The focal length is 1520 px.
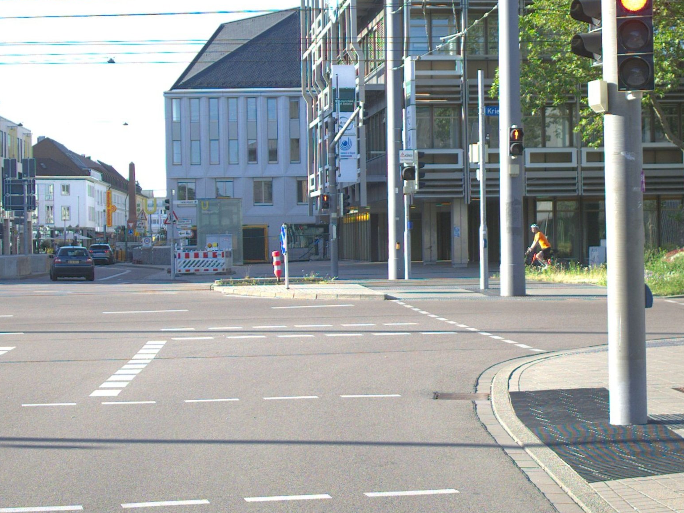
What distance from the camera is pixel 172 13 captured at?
36.9 m

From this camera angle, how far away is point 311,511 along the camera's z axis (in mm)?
8180

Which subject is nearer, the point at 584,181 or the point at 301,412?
the point at 301,412

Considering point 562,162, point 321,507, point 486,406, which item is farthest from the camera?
point 562,162

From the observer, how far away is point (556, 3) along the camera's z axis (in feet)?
197

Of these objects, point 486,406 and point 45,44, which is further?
point 45,44

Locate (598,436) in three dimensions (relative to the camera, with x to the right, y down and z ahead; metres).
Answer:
(1.84, 1.29, 10.95)

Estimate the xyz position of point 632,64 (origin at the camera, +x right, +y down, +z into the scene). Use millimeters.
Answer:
(11546, -7592, 60626)

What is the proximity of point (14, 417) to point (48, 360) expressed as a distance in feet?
18.1

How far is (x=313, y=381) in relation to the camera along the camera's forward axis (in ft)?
48.8

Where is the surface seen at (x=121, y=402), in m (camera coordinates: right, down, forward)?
(-1.91, 1.25, 13.18)

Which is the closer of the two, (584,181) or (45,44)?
(45,44)

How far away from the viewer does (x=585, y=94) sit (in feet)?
218

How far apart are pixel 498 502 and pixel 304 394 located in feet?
17.4

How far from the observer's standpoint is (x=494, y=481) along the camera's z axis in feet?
30.0

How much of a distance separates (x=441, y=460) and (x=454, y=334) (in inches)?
444

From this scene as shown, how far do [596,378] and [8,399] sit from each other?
5.64m

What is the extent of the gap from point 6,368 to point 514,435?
7.26m

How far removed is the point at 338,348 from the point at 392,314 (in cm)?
633

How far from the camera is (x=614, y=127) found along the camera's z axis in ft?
205

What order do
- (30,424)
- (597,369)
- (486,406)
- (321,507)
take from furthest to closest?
(597,369) → (486,406) → (30,424) → (321,507)

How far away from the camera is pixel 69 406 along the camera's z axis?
12.8m

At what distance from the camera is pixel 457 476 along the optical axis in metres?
9.33
